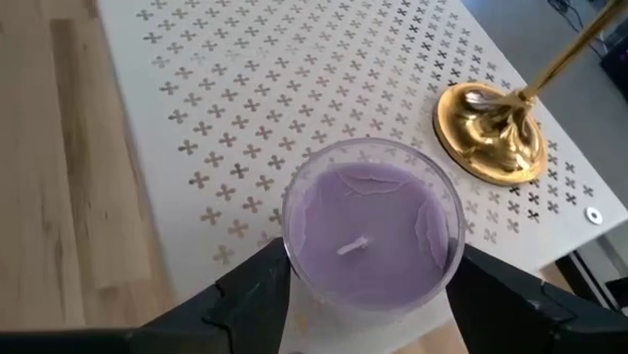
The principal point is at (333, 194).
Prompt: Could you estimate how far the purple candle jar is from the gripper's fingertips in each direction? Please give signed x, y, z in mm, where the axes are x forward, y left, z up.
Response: (-6, 0, 12)

